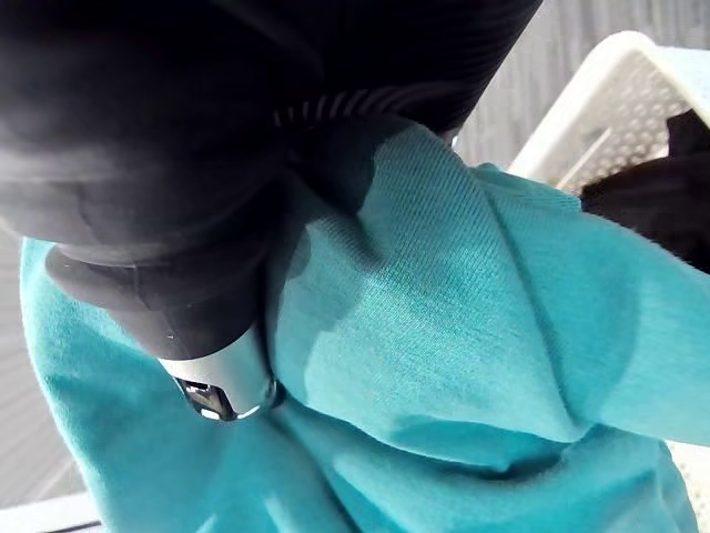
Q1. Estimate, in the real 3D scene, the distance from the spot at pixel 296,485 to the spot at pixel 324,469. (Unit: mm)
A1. Approx. 11 millimetres

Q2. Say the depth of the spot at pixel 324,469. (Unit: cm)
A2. Approx. 9.0 centimetres

